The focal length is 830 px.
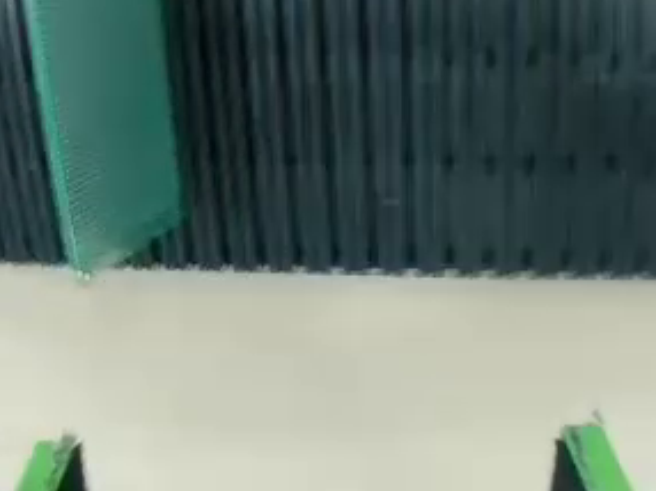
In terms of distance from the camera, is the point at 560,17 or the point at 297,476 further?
the point at 297,476

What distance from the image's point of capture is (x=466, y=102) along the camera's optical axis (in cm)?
30.6

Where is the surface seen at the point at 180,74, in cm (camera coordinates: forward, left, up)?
(31.8, 5.8, 6.7)

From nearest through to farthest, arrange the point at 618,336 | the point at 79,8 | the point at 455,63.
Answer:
the point at 79,8
the point at 455,63
the point at 618,336

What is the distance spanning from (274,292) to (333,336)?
1.28 inches

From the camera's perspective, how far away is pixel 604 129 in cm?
30.1

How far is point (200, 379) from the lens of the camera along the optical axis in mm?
387

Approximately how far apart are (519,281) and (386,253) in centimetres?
5.9

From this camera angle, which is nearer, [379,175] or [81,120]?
[81,120]

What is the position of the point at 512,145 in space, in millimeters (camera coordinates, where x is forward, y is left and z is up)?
(309, -70, 38)

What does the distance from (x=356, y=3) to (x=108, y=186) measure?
11.3 centimetres

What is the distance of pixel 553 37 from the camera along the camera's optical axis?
0.291m

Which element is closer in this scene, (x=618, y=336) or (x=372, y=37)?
(x=372, y=37)

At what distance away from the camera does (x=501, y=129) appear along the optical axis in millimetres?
307

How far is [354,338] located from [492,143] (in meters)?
0.108

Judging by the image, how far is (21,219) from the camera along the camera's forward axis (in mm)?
355

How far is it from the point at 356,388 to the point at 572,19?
18.8 cm

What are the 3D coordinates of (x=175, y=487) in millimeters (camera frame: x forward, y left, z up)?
(423, 81, -128)

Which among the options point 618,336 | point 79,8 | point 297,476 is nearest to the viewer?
point 79,8

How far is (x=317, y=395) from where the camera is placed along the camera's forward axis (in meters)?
0.380

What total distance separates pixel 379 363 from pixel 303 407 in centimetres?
4.5

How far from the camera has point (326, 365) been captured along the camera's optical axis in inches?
14.62

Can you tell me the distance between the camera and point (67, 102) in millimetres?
265
